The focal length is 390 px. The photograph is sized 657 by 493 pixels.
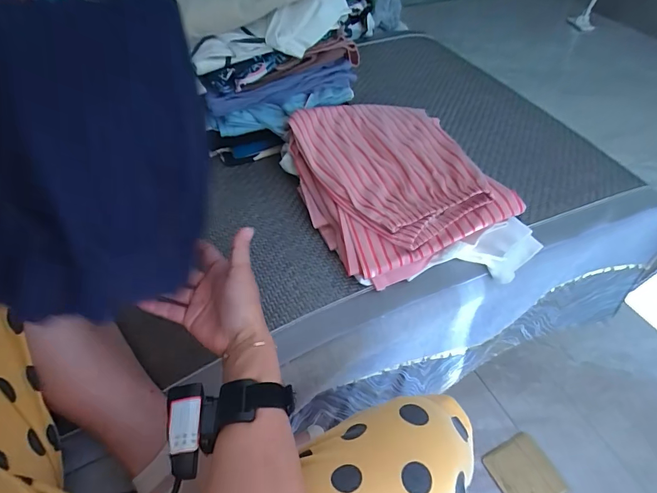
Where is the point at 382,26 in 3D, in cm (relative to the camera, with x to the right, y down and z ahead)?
(13.7, -55.8, 99.0)

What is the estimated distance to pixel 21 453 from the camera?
366mm

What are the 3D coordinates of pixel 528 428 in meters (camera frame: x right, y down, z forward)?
(0.423, 0.385, 0.822)

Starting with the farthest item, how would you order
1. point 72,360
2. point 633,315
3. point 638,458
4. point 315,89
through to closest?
point 633,315 → point 638,458 → point 315,89 → point 72,360

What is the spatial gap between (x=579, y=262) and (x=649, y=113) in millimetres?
1197

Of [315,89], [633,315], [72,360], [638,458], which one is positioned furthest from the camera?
[633,315]

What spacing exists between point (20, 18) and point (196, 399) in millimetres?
300

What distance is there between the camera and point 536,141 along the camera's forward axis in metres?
0.690

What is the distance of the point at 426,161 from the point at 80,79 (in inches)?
16.26

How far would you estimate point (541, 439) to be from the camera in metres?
0.816

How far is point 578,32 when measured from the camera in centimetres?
210.8

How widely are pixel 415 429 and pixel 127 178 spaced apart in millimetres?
344

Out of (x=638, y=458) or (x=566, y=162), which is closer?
(x=566, y=162)

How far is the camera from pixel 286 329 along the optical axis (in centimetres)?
47.0

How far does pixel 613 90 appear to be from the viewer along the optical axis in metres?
1.648

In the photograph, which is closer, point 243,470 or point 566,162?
point 243,470

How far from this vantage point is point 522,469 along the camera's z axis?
754 millimetres

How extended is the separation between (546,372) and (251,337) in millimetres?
812

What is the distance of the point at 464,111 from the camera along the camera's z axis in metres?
0.750

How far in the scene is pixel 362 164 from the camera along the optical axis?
0.535 meters

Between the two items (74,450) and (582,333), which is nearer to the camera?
(74,450)

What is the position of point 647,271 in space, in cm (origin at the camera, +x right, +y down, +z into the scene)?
(58.5, 4.6, 71.5)

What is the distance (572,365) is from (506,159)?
552 millimetres
